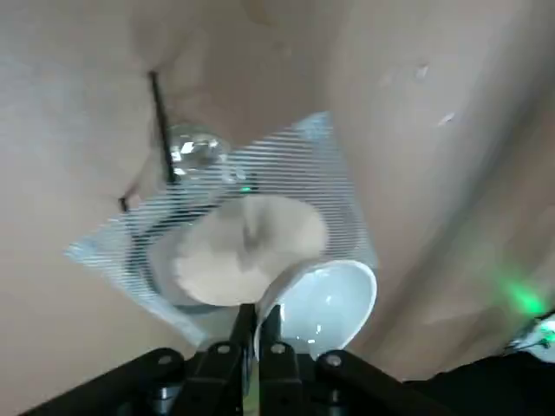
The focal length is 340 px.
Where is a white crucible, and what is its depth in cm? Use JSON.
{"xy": [329, 299], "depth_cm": 15.8}
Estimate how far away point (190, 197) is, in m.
0.148
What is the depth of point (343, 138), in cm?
31.4
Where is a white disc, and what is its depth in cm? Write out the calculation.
Pixel: (247, 247)
Opposite edges: (181, 293), (307, 204)
Apparent span = √((307 - 181)² + (293 - 204)²) = 154 px
Physical span ≈ 8.5 cm
Depth = focal length · physical span / apparent span = 340 · 8.5 / 154 = 18.8 cm
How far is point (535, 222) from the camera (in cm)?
54.5
